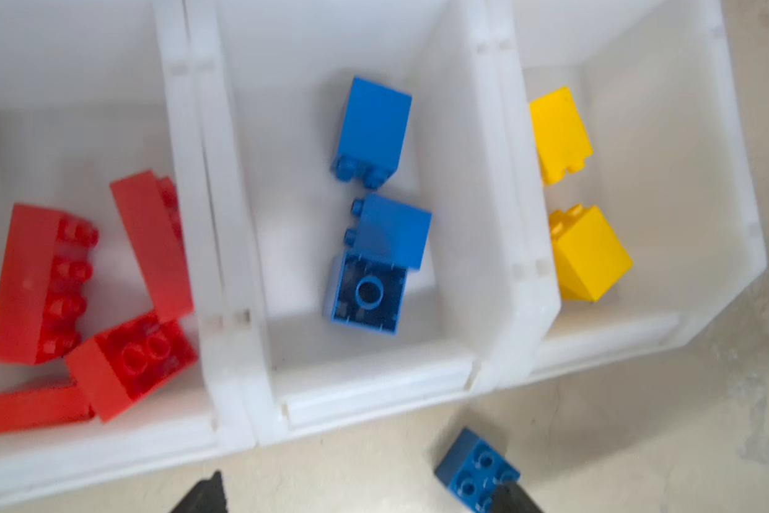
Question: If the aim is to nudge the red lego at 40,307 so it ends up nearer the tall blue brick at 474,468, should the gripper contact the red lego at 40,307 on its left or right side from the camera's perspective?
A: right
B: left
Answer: B

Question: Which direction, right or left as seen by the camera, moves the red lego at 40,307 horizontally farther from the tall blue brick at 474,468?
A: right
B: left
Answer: B

